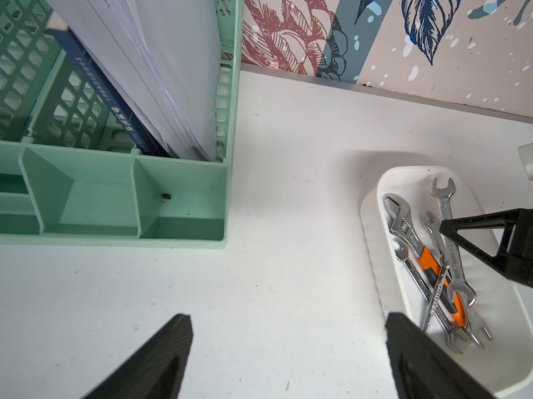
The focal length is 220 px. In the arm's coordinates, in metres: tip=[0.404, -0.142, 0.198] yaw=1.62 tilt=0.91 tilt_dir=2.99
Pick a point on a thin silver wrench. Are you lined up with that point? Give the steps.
Thin silver wrench: at (435, 294)
Going straight down, the gripper lands at: (250, 307)
Offset right in the image ≈ 0.249 m
Offset up in the image ≈ 0.013 m
Image right, in the arm's axes = (cos(yaw), sin(yaw)) = (cos(1.62), sin(1.62)) = (-0.049, 0.999)
Image up, in the arm's axes = (-sin(yaw), cos(yaw)) = (-0.999, -0.049)
Move = offset right × image right + offset up × image up = 0.249 × (-0.049, 0.999) + 0.013 × (-0.999, -0.049) = (-0.025, 0.248) m
New position = tip + move = (0.404, -0.142) + (-0.025, 0.248) = (0.379, 0.106) m
Length of the move = √((-0.025)² + 0.248²) = 0.249 m
Lined up (within 0.02 m)? 0.249 ≥ 0.02, so no
